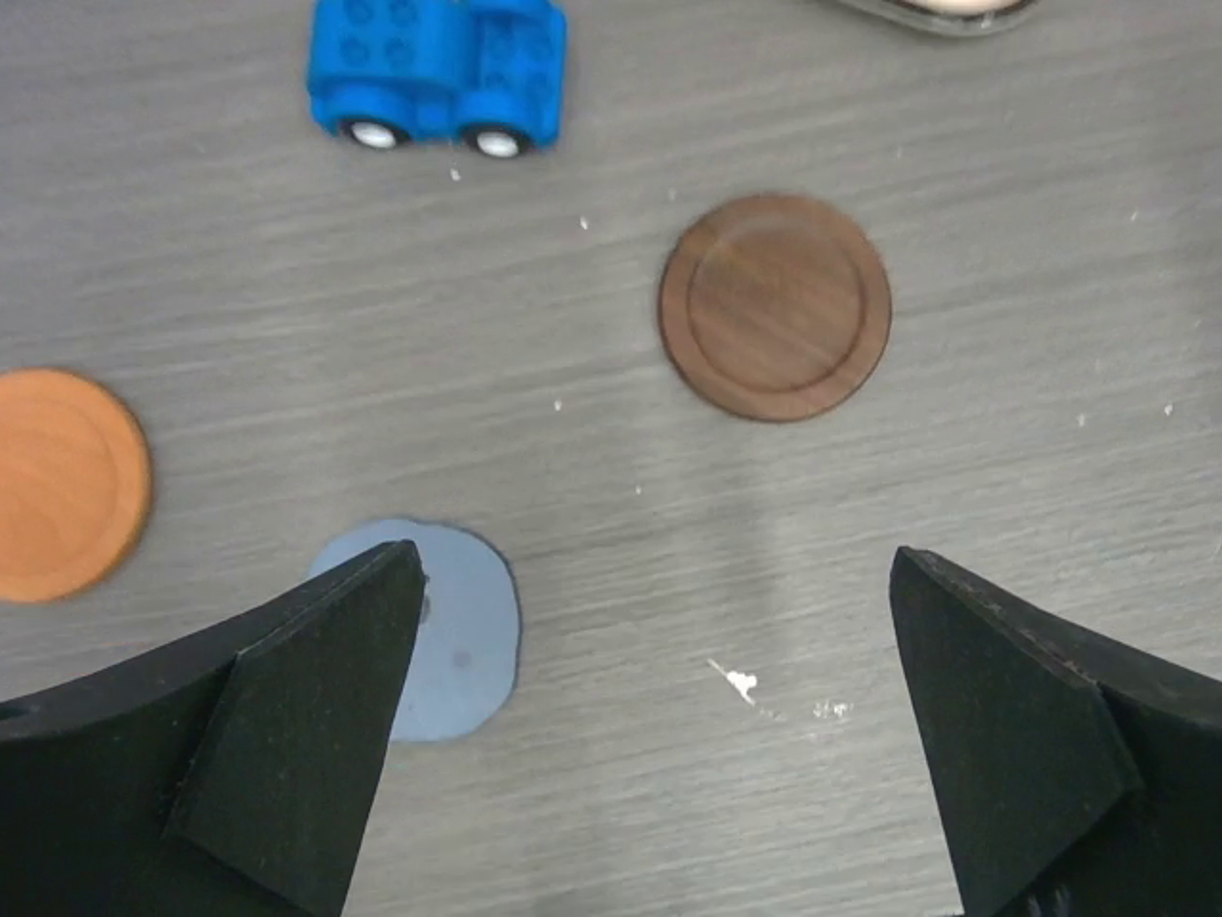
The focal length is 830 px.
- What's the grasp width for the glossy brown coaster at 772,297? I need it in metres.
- roughly 0.089 metres
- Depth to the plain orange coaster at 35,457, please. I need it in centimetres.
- roughly 31.6 centimetres
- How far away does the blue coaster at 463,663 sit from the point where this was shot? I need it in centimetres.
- roughly 31.3 centimetres
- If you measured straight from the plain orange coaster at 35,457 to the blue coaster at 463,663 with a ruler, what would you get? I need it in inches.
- roughly 7.3 inches
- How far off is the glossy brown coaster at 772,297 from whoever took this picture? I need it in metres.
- roughly 0.319 metres
